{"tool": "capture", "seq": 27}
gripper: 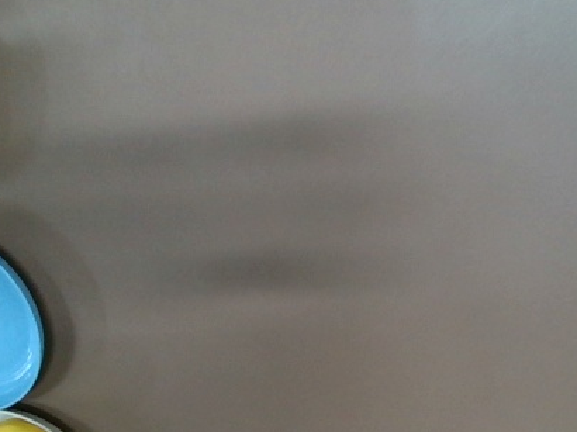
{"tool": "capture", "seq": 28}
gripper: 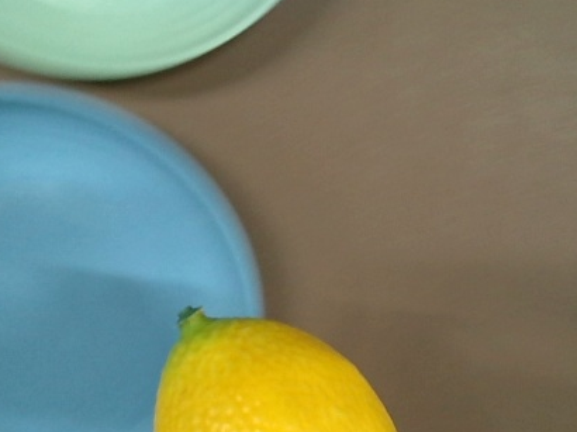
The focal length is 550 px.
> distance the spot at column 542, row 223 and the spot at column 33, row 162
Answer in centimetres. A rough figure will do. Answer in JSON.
{"estimate_cm": 24}
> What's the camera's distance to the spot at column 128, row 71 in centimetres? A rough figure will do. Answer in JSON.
{"estimate_cm": 24}
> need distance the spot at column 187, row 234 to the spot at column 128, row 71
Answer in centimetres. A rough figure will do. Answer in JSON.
{"estimate_cm": 7}
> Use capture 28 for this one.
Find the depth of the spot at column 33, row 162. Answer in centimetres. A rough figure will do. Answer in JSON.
{"estimate_cm": 25}
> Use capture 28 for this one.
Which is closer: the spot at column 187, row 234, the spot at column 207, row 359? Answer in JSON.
{"estimate": "spot at column 207, row 359"}
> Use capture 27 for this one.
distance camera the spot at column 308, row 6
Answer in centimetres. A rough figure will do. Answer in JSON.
{"estimate_cm": 38}
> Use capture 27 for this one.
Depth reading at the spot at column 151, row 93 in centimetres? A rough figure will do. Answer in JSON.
{"estimate_cm": 43}
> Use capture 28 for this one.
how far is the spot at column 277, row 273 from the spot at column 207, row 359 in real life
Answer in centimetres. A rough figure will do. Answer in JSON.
{"estimate_cm": 12}
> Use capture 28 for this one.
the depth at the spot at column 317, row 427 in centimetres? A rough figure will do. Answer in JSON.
{"estimate_cm": 13}
